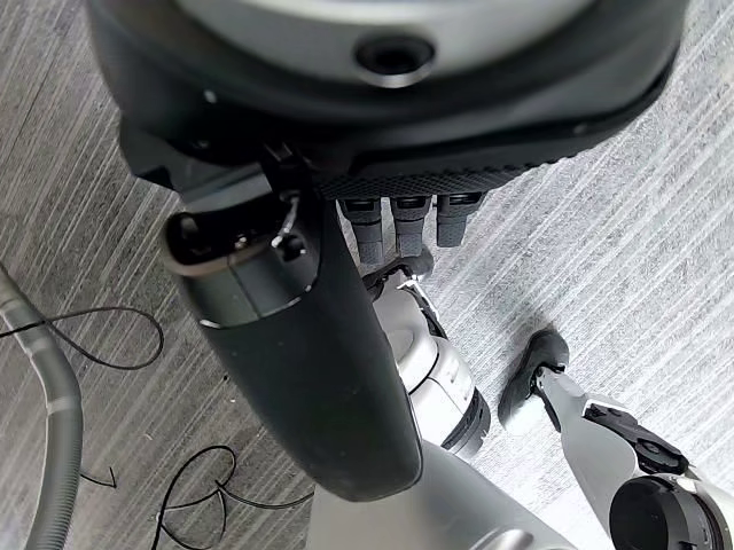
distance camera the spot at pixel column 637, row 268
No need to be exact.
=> 22 in from the camera.
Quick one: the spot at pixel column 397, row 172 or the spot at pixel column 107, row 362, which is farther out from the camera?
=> the spot at pixel column 107, row 362
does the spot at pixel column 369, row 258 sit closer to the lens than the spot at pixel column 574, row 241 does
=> Yes
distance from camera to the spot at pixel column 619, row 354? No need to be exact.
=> Looks like 23 in.
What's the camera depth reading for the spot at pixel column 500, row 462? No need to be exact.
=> Somewhere near 26 in.
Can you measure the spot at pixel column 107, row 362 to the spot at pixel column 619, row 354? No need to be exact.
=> About 36 in apart.
